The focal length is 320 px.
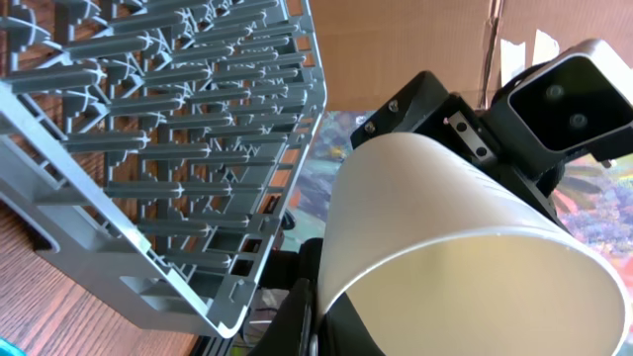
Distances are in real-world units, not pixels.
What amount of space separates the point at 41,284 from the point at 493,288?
0.311 meters

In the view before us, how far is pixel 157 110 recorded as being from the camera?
0.892 ft

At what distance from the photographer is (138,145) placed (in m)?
0.228

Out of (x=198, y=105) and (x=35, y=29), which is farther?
(x=198, y=105)

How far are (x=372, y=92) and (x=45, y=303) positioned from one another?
782 millimetres

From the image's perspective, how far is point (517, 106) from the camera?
0.177 meters

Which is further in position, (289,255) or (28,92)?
(289,255)

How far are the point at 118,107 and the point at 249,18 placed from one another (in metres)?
0.215

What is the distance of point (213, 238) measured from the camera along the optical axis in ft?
1.378

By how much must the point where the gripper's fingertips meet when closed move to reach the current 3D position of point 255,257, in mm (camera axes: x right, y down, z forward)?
(-72, 59, 284)

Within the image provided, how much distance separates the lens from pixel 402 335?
0.397 ft

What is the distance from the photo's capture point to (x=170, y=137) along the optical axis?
36.0cm

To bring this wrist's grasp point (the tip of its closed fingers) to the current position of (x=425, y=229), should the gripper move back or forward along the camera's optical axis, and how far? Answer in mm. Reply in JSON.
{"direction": "back", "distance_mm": 25}

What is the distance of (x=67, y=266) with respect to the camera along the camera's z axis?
25.1 cm

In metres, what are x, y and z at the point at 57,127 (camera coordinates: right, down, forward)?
(-0.201, -0.040, 0.246)

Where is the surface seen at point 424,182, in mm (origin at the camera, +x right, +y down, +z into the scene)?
(30, 1, 91)

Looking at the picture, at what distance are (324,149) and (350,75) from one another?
25.6 cm

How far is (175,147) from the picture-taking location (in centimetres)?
31.1

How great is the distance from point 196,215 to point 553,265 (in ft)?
1.214

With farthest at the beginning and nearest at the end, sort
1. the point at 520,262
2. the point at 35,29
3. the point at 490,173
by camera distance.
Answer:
the point at 35,29 → the point at 490,173 → the point at 520,262

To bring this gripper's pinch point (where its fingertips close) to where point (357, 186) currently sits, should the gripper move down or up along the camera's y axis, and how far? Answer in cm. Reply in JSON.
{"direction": "up", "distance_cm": 3.1}

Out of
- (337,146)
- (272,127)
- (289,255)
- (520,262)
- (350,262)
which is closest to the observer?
(350,262)

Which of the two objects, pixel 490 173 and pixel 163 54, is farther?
pixel 163 54

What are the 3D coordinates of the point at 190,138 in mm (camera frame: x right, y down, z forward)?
(-157, -49, 396)

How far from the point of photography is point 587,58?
0.483 ft

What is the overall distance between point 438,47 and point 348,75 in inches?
8.95

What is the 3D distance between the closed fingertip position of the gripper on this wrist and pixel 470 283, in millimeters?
63
